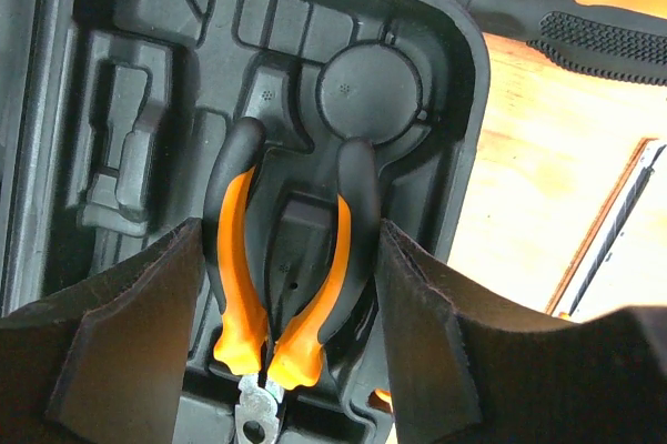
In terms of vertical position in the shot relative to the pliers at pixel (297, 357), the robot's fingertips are further up.
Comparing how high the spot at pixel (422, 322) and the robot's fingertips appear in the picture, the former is lower.
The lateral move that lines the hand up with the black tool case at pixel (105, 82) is 0.07 m to the left.
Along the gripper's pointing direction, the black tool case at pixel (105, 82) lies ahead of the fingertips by 0.04 m.
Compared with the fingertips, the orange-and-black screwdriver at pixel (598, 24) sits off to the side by 0.10 m to the right.
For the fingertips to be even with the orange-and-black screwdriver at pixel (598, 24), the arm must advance 0.04 m.
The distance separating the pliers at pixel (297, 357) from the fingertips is 0.04 m.
